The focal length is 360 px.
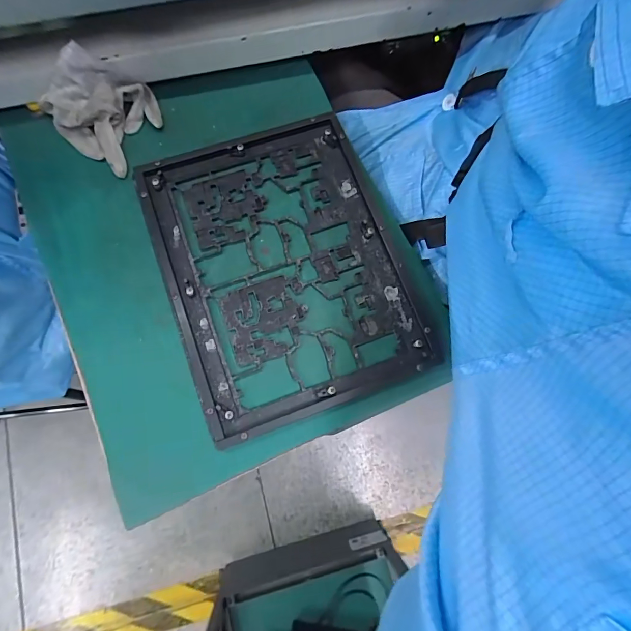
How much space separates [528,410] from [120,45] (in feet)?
1.76

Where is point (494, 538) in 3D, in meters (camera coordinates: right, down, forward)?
(0.095, 0.119, 0.200)

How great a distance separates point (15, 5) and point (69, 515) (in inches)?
41.89

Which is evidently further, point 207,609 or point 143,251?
point 207,609

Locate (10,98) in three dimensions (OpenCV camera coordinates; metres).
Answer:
(-0.369, -0.262, 0.405)

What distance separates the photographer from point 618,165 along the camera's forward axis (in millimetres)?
186

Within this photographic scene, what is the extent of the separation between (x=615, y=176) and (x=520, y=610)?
21.9 centimetres

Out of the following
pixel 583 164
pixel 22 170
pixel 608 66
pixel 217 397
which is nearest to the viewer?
pixel 608 66

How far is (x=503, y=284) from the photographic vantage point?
253 millimetres

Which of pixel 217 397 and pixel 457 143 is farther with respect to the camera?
pixel 457 143

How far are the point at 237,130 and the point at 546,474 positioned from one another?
47.6cm

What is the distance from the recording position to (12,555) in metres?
0.86

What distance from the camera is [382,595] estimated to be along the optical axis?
0.77 m

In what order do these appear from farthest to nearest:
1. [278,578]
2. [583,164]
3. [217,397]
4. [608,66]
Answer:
[278,578] → [217,397] → [583,164] → [608,66]

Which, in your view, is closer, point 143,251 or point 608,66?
point 608,66

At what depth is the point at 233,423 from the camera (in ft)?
1.22

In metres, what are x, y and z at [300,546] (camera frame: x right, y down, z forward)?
(-0.038, 0.546, 0.857)

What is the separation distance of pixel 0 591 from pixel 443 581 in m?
1.16

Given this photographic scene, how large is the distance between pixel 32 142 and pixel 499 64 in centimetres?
60.3

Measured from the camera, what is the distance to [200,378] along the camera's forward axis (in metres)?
0.38

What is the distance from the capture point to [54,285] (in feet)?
1.29

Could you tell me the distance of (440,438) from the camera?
1014mm

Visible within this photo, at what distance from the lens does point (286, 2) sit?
429mm
